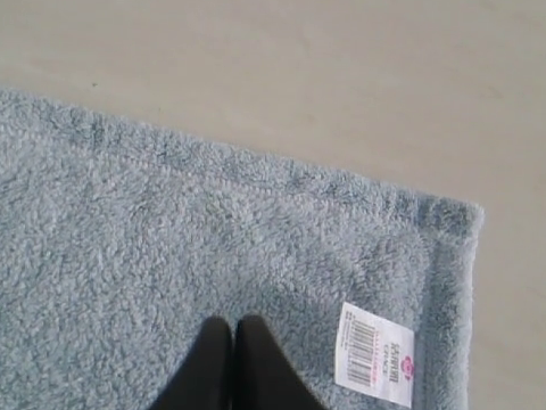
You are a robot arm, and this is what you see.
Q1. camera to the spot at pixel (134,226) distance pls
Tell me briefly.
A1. Looks like 22.9 cm.

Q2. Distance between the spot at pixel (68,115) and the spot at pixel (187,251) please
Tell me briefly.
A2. 7.8 cm

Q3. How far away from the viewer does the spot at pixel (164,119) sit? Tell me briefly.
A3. The depth is 25.0 cm.

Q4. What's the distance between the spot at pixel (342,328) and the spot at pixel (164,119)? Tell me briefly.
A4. It comes to 11.9 cm.

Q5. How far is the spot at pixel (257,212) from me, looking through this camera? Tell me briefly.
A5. Approximately 24.1 cm.

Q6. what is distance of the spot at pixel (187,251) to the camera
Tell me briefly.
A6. Approximately 23.0 cm.

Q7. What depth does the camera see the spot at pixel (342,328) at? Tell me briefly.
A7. I'd say 21.6 cm.

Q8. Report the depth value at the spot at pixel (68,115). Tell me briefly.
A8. That's 23.8 cm.

